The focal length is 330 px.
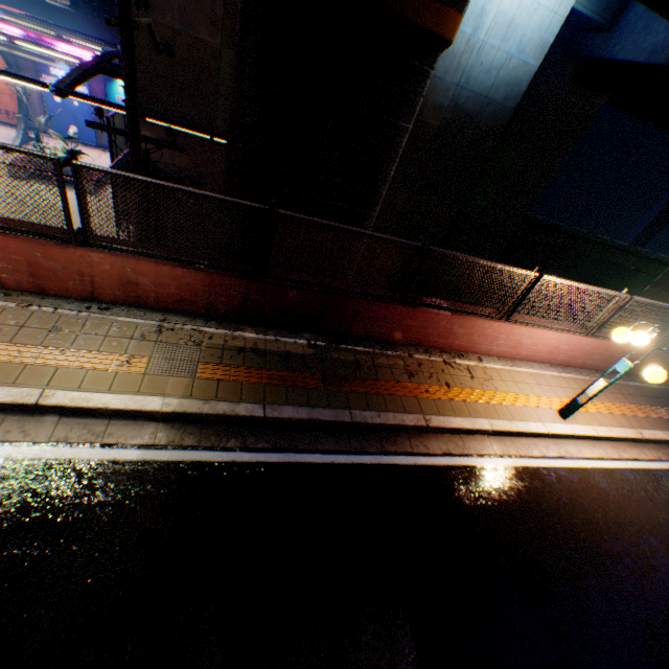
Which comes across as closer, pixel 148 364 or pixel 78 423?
pixel 78 423

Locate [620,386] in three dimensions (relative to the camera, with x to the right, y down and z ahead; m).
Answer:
(7.49, 1.36, 8.77)

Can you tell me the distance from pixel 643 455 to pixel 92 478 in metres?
10.1

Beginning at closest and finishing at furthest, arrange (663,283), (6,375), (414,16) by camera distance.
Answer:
(6,375) → (414,16) → (663,283)

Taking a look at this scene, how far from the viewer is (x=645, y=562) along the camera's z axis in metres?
5.28

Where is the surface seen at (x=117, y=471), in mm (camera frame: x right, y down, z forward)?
(-2585, 1638, 3986)

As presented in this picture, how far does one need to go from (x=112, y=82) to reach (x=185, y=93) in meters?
13.7

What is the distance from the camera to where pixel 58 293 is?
17.2 ft

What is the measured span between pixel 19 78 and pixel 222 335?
40.1 ft

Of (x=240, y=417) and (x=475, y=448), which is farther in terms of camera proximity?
(x=475, y=448)

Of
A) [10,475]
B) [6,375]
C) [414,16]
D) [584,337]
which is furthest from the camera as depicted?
[584,337]

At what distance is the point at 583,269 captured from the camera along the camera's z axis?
2411 centimetres

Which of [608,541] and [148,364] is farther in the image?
[608,541]

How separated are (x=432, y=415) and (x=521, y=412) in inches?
86.2

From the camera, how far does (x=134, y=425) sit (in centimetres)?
442

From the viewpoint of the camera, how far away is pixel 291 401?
5.23 m

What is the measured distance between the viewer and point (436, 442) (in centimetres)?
577

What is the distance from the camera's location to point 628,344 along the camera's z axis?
8359 mm

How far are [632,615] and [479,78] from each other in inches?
664

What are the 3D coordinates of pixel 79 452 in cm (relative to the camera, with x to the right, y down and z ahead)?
(-306, 141, 402)

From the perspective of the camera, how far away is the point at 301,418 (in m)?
5.07

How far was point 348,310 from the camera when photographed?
6309 millimetres

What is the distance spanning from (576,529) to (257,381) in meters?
5.62
